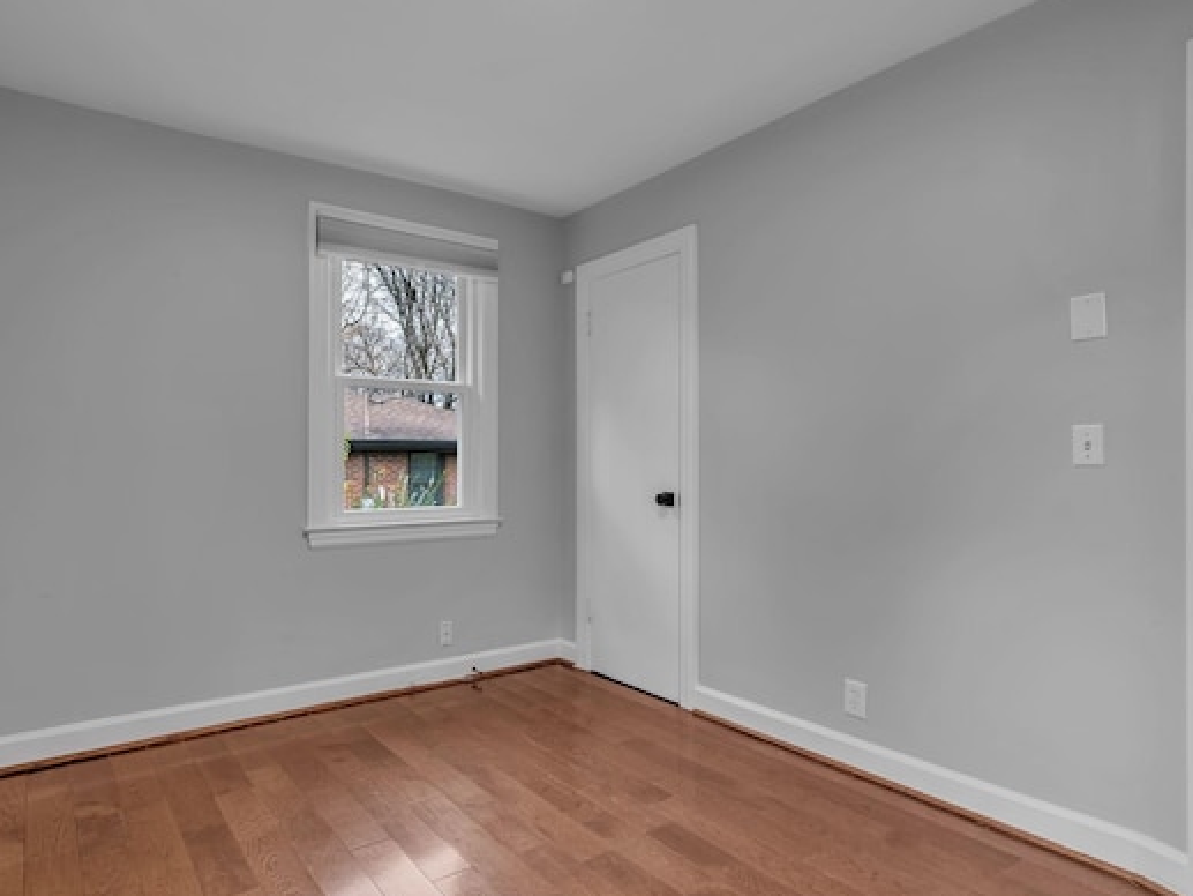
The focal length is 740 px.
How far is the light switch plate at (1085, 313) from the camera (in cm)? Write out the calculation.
Edge pixels: (1088, 293), (1088, 340)
True span ~ 13.8 cm
Span in pixels = 340 - 293 = 47 px
Distance = focal length * true span / span in pixels = 740 * 13.8 / 47 = 217.3 cm
